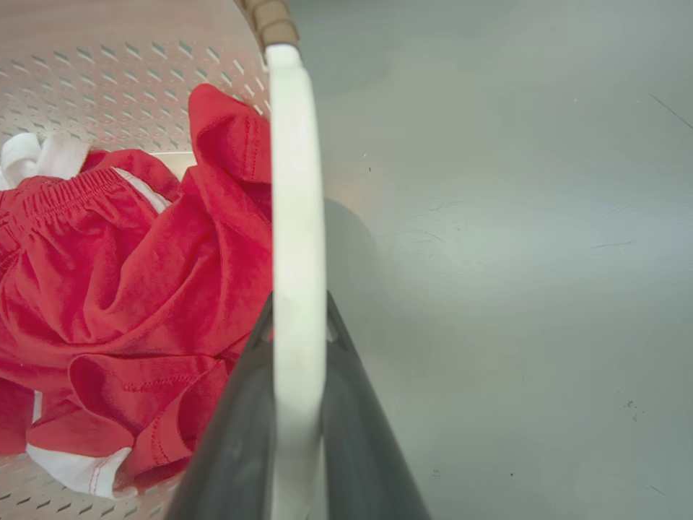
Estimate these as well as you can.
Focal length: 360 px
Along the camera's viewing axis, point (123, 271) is 157 millimetres out.
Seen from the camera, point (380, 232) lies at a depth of 229 millimetres.
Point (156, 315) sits 159 millimetres from the camera.
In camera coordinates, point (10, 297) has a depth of 173 millimetres.
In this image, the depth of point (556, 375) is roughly 208 millimetres.
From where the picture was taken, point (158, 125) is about 196 millimetres away.
